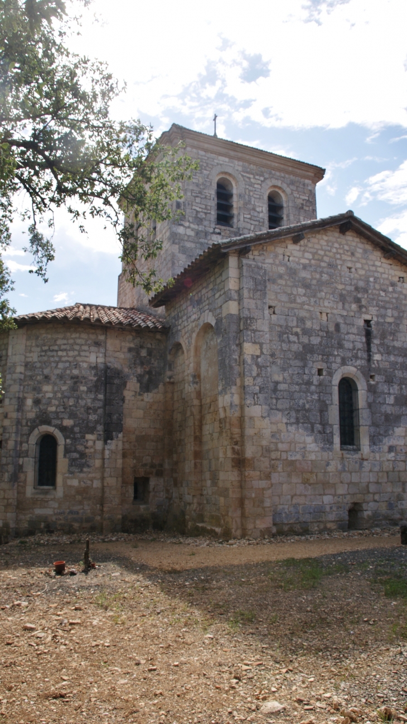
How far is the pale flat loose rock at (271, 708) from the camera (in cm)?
345.9
